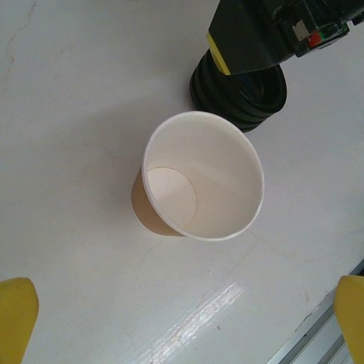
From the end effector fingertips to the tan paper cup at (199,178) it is 18 cm.
